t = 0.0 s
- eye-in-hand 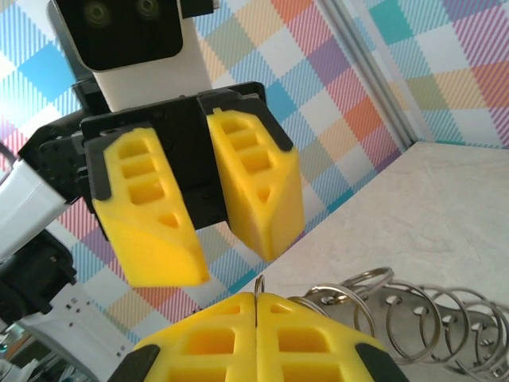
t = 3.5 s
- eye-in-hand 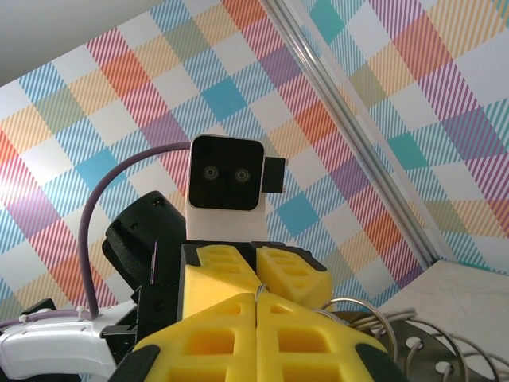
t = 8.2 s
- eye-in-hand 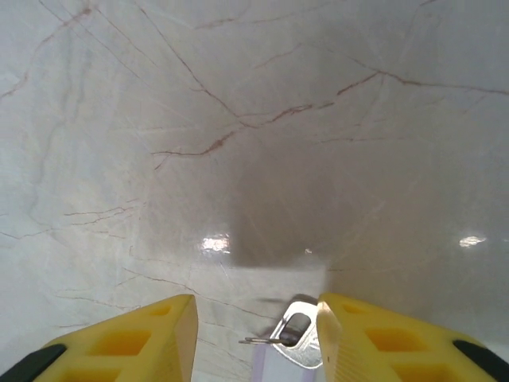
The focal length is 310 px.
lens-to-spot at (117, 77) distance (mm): 94
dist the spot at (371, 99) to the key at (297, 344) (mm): 83
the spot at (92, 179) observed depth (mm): 112
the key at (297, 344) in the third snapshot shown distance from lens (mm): 108
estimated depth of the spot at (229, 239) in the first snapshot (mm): 813
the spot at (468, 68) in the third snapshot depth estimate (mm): 66
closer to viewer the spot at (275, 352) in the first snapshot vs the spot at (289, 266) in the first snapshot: spot at (275, 352) in the first snapshot
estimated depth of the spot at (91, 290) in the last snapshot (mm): 135
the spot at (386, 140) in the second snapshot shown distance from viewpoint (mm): 755
